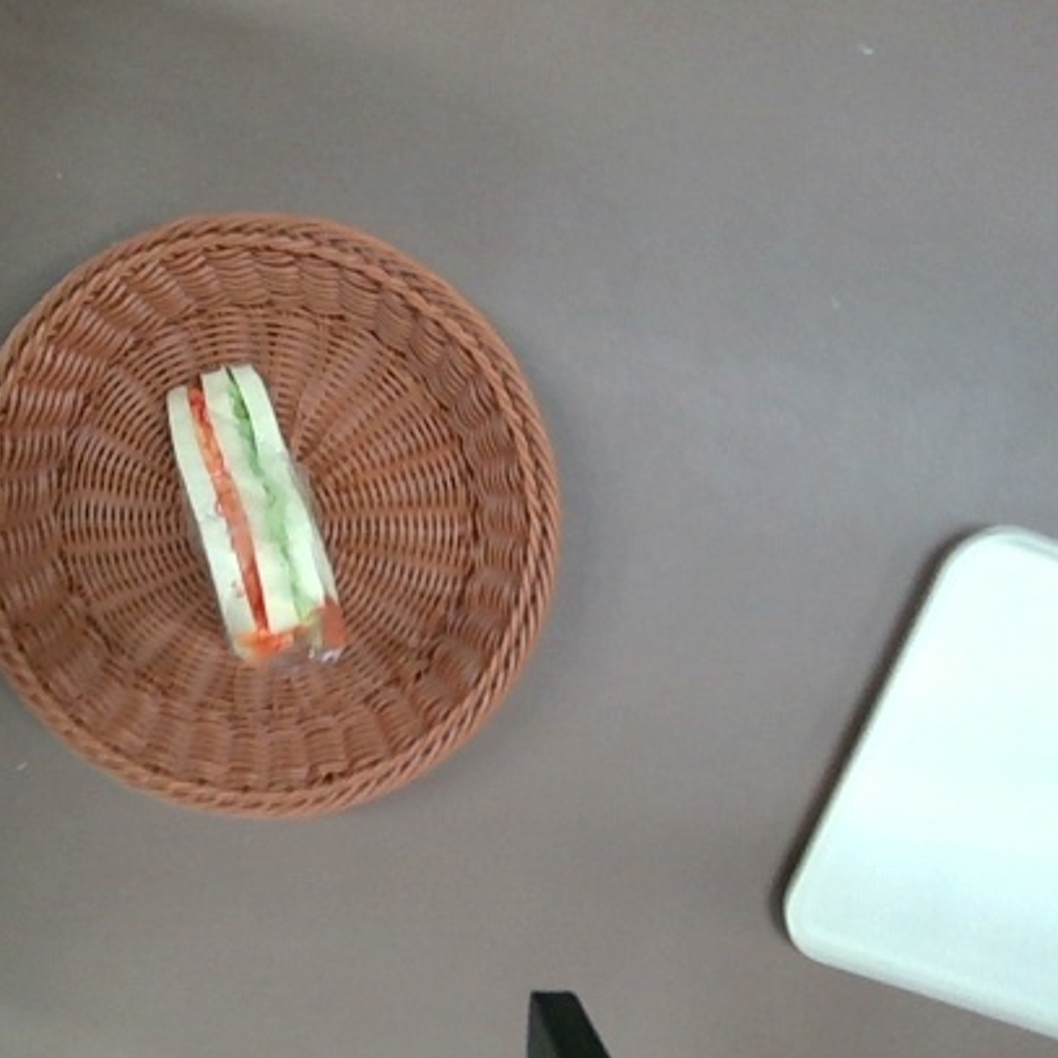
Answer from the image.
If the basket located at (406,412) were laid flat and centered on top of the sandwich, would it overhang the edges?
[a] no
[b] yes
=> b
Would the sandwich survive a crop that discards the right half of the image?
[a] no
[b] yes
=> b
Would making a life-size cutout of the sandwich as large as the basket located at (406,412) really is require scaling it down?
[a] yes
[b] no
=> b
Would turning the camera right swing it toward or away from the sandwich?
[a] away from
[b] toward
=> a
